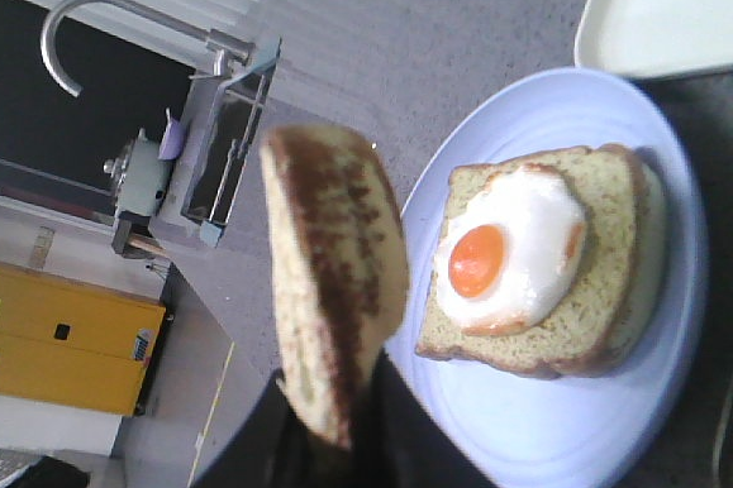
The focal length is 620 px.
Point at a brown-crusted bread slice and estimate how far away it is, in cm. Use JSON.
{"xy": [341, 274], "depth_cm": 9.3}
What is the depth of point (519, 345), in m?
0.283
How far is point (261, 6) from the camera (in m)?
1.356
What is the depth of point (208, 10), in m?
1.511
